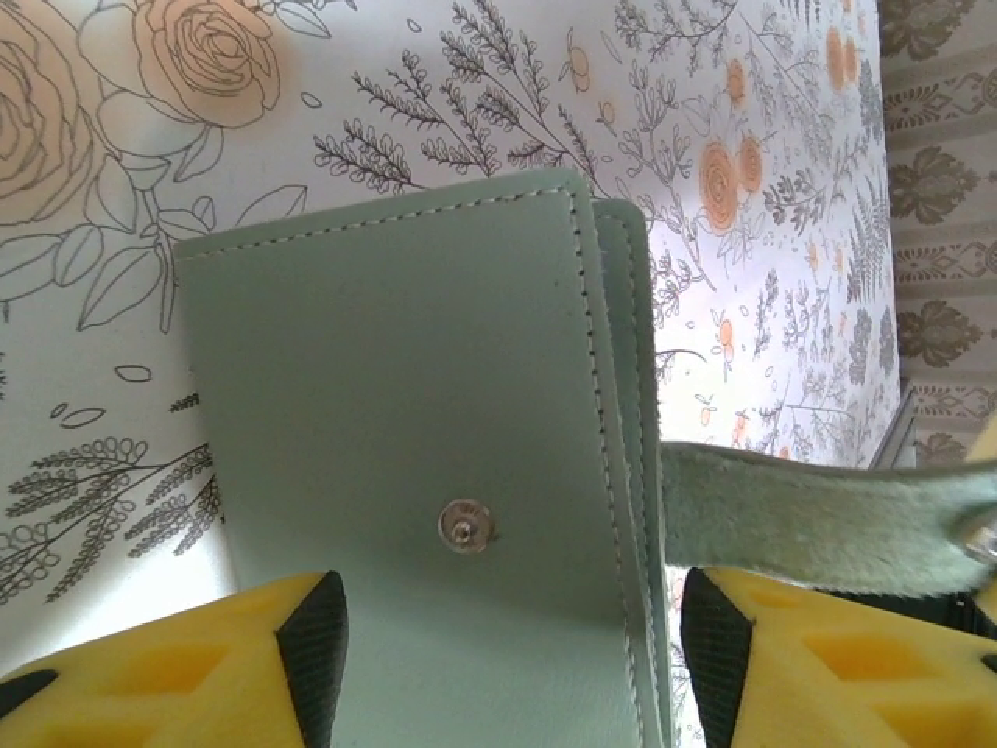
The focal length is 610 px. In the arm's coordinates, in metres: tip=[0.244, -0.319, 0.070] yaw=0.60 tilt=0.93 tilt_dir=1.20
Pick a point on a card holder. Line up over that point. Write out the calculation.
Card holder: pixel (421, 452)
Spot straight below the gripper: (485, 588)
Gap right in the picture ~ -0.008 m
Gap up in the picture ~ 0.022 m
Picture right, in the arm's axes = (cos(yaw), sin(yaw)) = (cos(0.60), sin(0.60)) = (0.825, 0.565)
Picture up, in the arm's axes = (-sin(yaw), cos(yaw)) = (-0.565, 0.825)
Move = gap right * picture right + gap up * picture up = -0.008 * (0.825, 0.565) + 0.022 * (-0.565, 0.825) = (-0.019, 0.014) m
Target = tip + move = (0.244, -0.319) + (-0.019, 0.014) = (0.225, -0.305) m
Distance to move = sqrt((-0.019)**2 + 0.014**2) = 0.024 m
Lined up before moving (within 0.02 m)? 0.024 >= 0.02, so no
